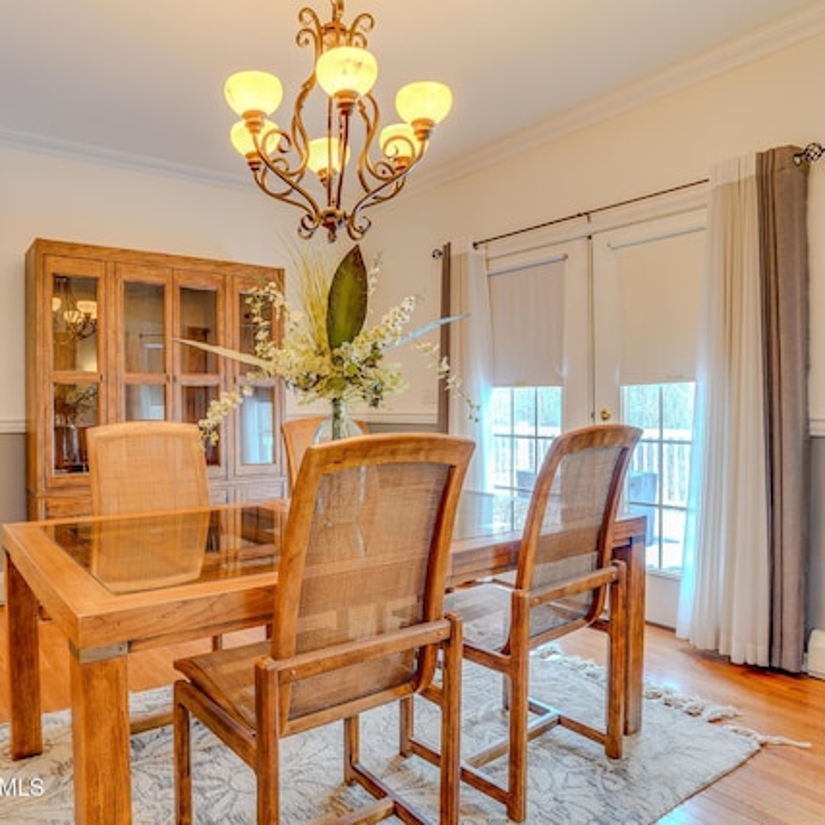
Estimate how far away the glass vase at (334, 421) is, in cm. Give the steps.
Edge pixels: (314, 433), (363, 433)
Real size ≈ 15.1 cm
Apparent size = 363 - 314 = 49 px
Focal length ≈ 640 px
Distance = focal length * real size / apparent size = 640 * 15.1 / 49 = 197.2 cm
